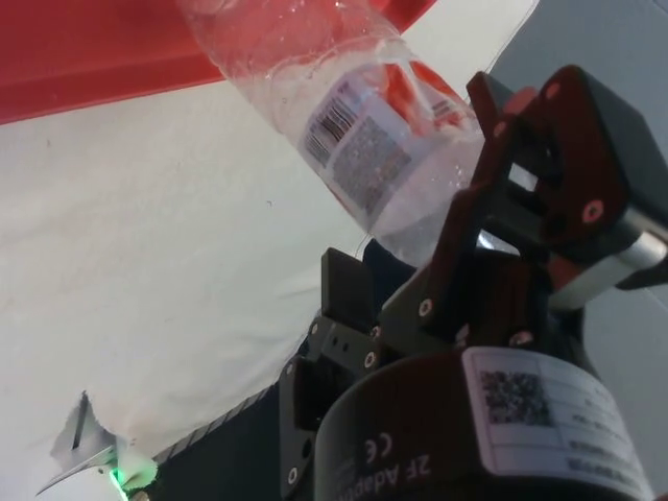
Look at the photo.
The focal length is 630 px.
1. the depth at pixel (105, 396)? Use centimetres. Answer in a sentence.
I'd say 66.6 cm.
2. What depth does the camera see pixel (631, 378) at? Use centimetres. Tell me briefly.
Roughly 131.6 cm.
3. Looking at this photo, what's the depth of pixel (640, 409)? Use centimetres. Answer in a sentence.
It's roughly 132.8 cm from the lens.
